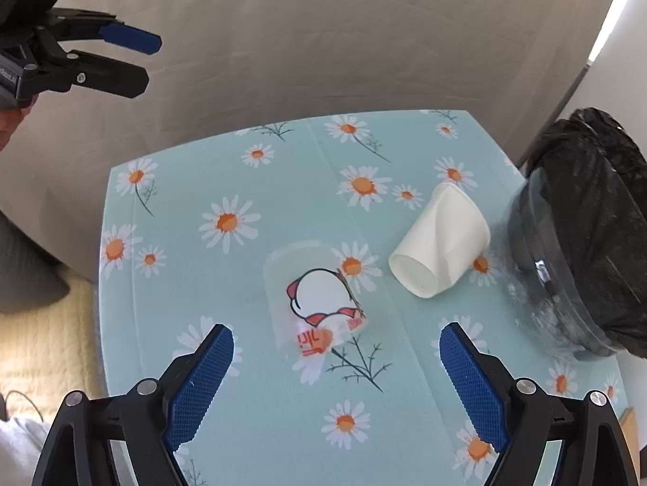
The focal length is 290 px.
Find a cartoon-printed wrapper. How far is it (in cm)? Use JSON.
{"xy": [316, 314], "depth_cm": 18.2}
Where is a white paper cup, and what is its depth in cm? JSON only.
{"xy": [450, 232], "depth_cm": 24.6}
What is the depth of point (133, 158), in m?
0.51
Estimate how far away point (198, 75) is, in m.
0.43
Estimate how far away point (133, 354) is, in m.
0.21
